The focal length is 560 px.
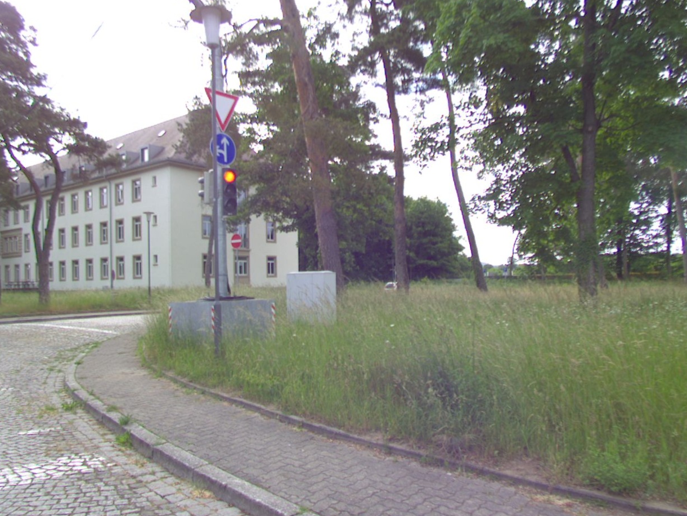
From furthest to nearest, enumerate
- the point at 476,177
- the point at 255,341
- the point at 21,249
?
the point at 21,249, the point at 476,177, the point at 255,341

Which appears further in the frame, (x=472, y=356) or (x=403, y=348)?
(x=403, y=348)

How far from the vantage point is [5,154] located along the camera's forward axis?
26.1 meters

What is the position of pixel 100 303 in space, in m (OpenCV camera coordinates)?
(-13.27, 2.44, 29.98)

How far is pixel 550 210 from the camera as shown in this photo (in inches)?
806

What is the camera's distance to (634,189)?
18648 millimetres

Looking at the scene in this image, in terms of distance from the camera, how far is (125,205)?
173 ft

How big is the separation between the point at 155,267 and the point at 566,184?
1565 inches

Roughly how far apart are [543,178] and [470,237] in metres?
15.1

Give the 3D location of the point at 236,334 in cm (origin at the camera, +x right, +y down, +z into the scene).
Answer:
(-145, 101, 748)

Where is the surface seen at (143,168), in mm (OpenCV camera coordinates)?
(-18035, -7845, 49877)

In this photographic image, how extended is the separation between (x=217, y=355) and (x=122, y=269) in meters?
49.3

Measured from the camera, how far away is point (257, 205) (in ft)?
47.6

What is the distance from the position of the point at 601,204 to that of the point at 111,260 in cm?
4674

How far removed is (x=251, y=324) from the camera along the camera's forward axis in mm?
8914

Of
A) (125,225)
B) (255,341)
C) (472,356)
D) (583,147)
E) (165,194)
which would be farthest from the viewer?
(125,225)

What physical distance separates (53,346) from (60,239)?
52032 millimetres

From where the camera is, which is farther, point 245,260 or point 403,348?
point 245,260

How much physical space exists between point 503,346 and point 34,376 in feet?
26.7

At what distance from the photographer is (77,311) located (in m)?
28.5

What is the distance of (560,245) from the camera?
2050cm

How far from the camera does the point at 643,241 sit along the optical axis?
81596 millimetres

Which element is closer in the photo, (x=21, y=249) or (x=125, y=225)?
(x=125, y=225)
